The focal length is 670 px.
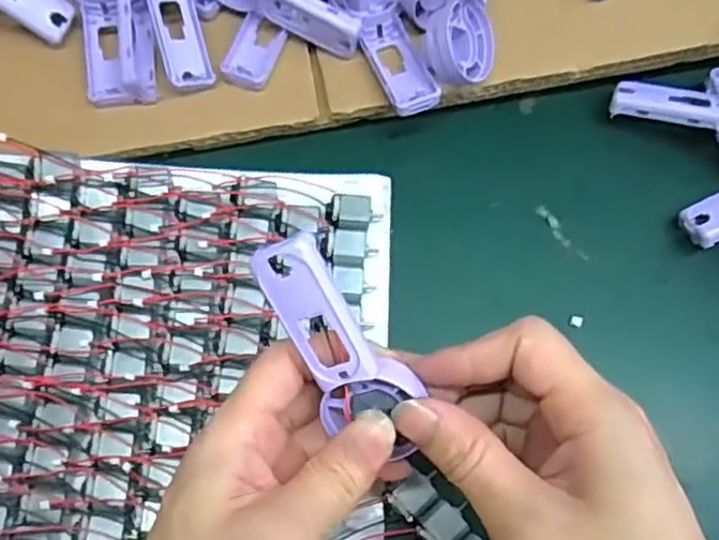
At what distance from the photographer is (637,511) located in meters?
0.204

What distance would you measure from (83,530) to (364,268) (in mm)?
185

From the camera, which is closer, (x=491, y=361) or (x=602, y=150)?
(x=491, y=361)

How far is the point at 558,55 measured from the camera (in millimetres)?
383

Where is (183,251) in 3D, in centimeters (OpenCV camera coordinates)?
(-9.0, -0.8, 34.2)

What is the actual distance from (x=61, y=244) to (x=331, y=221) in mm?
139

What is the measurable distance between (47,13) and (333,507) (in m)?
0.315

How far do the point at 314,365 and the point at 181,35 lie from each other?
228mm

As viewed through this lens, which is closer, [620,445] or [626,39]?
[620,445]

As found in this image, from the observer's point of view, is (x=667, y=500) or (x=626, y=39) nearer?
(x=667, y=500)

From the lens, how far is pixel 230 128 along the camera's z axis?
371 mm

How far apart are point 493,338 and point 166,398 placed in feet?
0.533

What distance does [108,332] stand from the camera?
327 millimetres

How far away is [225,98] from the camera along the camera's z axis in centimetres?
37.8

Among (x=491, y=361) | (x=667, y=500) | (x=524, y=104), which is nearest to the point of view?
(x=667, y=500)

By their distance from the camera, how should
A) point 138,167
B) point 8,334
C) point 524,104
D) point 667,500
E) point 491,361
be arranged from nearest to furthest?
1. point 667,500
2. point 491,361
3. point 8,334
4. point 138,167
5. point 524,104

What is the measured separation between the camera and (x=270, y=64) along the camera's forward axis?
38.2 cm

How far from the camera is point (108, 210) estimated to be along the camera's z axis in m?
0.350

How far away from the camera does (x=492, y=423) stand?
0.269 meters

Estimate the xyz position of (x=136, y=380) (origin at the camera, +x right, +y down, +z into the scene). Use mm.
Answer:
(-109, 55, 317)

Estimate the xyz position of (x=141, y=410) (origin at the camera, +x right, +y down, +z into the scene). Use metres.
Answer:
(-0.105, 0.068, 0.312)

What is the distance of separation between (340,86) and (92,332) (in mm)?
186

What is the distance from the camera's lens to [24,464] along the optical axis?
30.1cm
